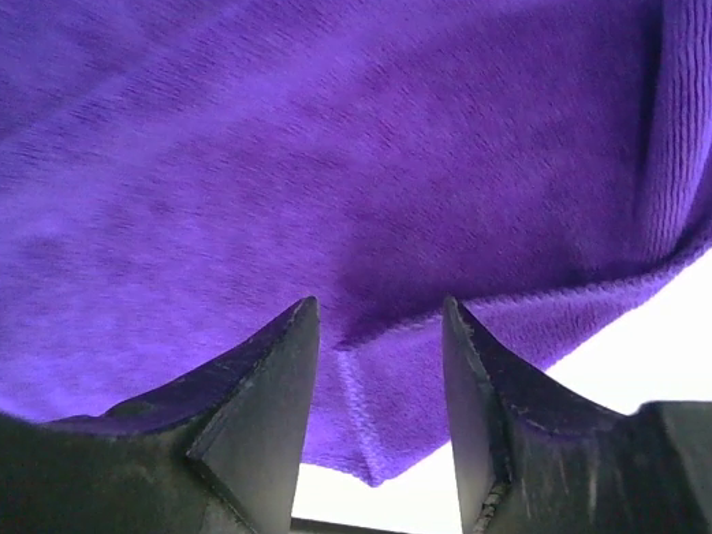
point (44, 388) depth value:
196 millimetres
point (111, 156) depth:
148 millimetres
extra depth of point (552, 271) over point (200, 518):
88 millimetres
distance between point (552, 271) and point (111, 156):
128 millimetres
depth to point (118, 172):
151 millimetres
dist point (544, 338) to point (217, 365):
107 millimetres
